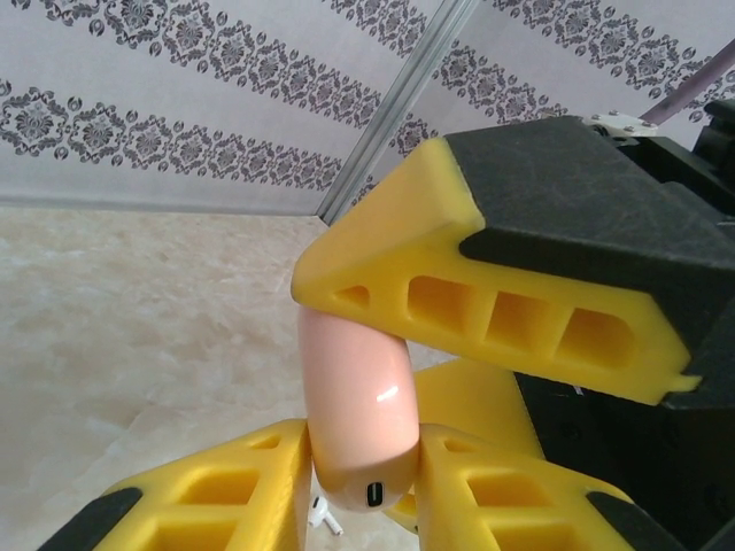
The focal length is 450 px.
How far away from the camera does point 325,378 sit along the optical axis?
3.13 inches

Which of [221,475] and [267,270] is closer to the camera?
[221,475]

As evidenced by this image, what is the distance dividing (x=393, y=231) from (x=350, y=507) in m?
0.052

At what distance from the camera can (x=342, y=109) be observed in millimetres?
730

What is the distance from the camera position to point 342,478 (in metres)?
0.078

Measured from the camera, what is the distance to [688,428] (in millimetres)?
90

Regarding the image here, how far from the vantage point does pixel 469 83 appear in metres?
0.730

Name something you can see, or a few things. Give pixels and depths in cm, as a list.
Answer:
- tiny white earbud (325, 517): 34.4 cm

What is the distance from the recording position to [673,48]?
583mm

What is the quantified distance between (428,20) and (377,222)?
76.9cm

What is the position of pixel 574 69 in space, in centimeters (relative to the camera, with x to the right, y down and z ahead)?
(31.1, -30.3, 64.7)

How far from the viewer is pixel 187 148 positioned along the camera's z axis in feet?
1.874

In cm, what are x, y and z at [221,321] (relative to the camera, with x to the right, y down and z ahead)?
(-14.2, 4.4, 46.2)

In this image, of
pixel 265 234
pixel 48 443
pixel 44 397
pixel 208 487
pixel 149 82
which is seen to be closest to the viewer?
pixel 208 487

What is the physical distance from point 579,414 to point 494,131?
81 mm

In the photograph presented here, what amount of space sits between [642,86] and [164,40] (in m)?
0.601

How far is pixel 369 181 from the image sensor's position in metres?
0.847

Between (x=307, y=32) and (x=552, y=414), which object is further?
(x=307, y=32)
